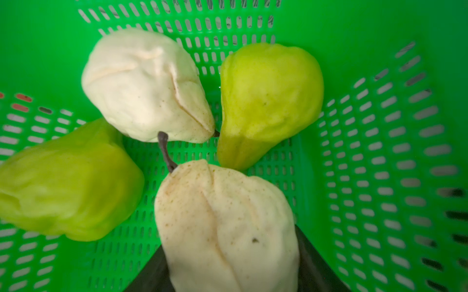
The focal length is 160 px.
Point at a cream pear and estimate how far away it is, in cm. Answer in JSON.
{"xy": [222, 214], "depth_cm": 6.5}
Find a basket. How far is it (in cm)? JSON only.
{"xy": [379, 151], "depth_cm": 8.3}
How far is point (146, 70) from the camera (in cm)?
8.8
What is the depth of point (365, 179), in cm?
9.1
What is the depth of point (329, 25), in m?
0.092
